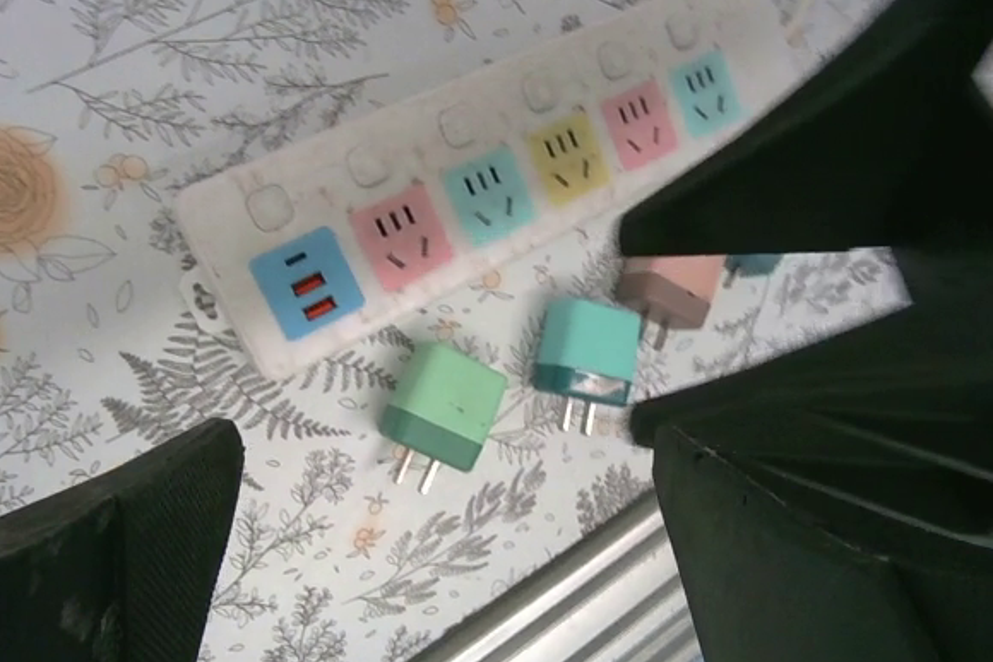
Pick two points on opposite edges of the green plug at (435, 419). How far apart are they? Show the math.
Real size ≈ 4.2 cm
Edges: (392, 398), (481, 442)
Size in pixels = √((481 − 392)² + (442 − 398)²) = 99 px
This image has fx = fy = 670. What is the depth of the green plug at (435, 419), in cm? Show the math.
Depth = focal length × real size / size in pixels = 670 × 4.2 / 99 = 28.4 cm
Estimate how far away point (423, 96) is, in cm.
26.6
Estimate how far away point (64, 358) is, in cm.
25.3
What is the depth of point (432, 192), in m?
0.270
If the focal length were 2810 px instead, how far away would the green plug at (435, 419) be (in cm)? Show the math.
Depth = focal length × real size / size in pixels = 2810 × 4.2 / 99 = 119.2 cm
